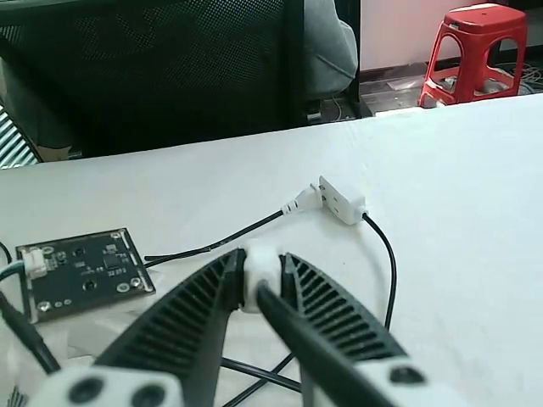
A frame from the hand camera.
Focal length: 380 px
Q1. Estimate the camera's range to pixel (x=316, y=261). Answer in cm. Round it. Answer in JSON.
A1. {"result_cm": 31}

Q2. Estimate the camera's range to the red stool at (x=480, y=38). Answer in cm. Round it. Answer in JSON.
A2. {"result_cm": 127}

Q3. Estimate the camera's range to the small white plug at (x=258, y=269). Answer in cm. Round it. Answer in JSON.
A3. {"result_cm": 12}

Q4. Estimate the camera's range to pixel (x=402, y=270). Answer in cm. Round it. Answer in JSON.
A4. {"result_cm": 29}

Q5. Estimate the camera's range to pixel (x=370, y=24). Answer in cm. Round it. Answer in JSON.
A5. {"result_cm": 181}

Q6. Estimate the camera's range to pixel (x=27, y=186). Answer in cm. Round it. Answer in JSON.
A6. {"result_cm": 46}

